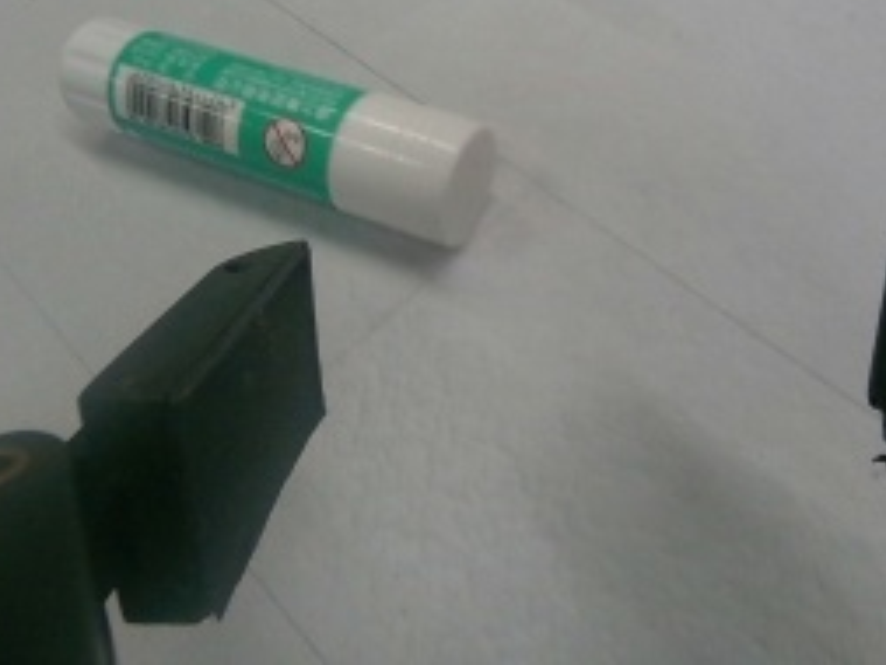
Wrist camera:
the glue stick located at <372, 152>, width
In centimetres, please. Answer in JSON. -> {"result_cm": 2.2}
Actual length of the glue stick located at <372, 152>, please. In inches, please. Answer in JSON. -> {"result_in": 3.9}
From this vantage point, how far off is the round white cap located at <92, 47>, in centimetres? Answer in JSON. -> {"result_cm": 16.5}
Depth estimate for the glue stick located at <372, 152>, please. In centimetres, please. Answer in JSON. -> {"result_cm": 14.7}
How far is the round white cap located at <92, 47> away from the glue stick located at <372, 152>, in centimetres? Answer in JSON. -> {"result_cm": 7.2}
